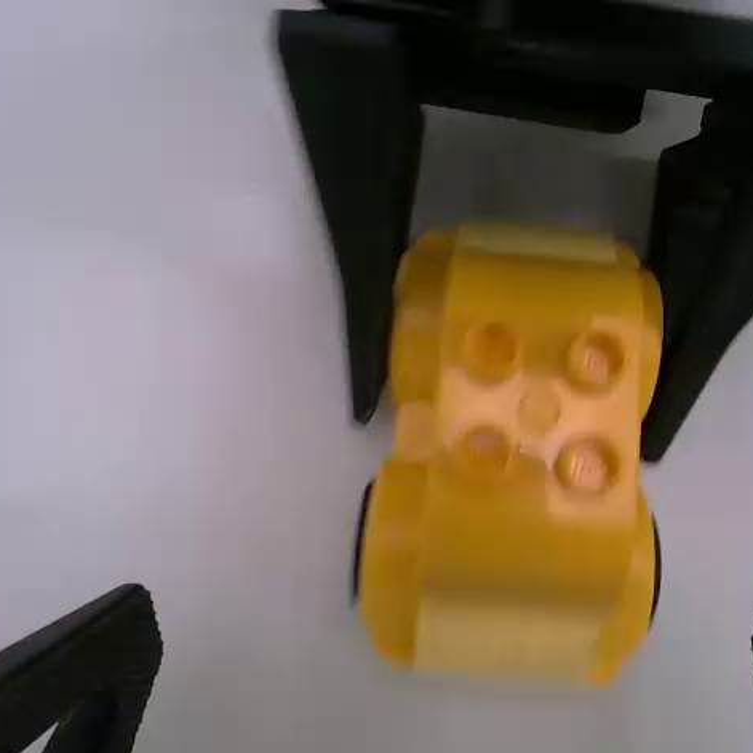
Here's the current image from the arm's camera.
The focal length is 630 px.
Q: What's the planar correction from the current tool axis to the yellow assembly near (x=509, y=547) in millimeters? Reply in plain English.
A: 8 mm right and 9 mm up to line up with the yellow assembly.
Q: How far should I advance the hand so its fingertips are level with the yellow assembly in millimeters? Tell me briefly.
A: Roughly 5 mm.
